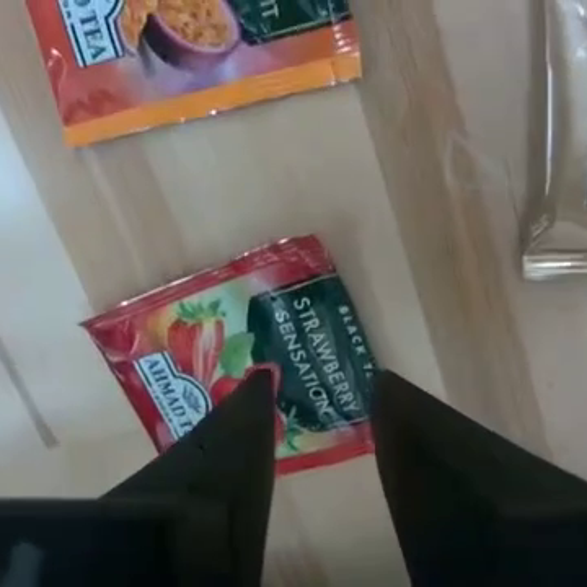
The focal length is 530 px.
For the tool tip to get to the red strawberry tea sachet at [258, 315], move it 0.01 m to the left, 0.00 m up and 0.03 m forward.
